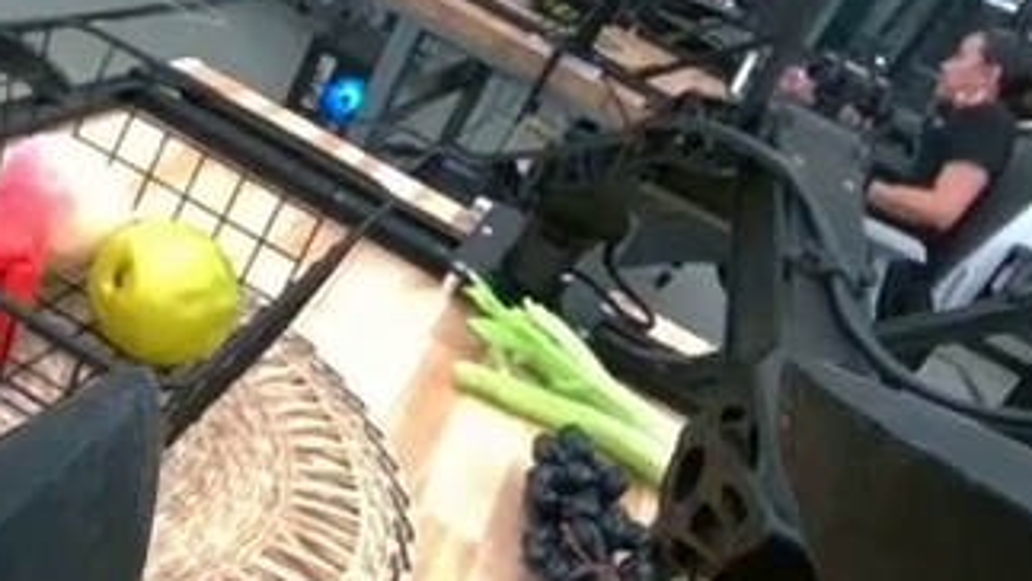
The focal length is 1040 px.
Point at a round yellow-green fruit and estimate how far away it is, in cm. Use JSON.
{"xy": [161, 276], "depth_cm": 51.1}
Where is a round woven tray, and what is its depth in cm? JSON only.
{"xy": [282, 531], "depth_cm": 47.8}
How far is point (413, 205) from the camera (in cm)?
90.6
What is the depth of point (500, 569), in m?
0.534
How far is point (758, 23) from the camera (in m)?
3.175
